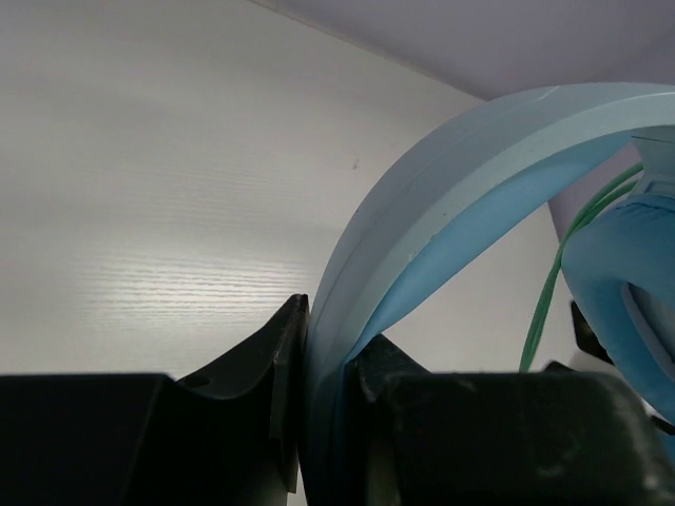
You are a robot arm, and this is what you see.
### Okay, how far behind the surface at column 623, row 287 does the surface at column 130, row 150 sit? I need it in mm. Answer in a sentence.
The distance from the camera to the surface at column 130, row 150 minus the distance to the surface at column 623, row 287 comes out to 188 millimeters.

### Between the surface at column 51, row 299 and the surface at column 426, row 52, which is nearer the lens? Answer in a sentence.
Between the surface at column 426, row 52 and the surface at column 51, row 299, the lens is nearest to the surface at column 51, row 299.

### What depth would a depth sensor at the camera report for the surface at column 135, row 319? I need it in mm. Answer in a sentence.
Seen from the camera, the surface at column 135, row 319 lies at a depth of 309 millimeters.

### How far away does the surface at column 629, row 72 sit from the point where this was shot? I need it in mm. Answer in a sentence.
Seen from the camera, the surface at column 629, row 72 lies at a depth of 673 millimeters.

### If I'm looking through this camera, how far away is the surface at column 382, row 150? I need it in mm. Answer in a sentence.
The distance from the camera to the surface at column 382, row 150 is 532 millimeters.

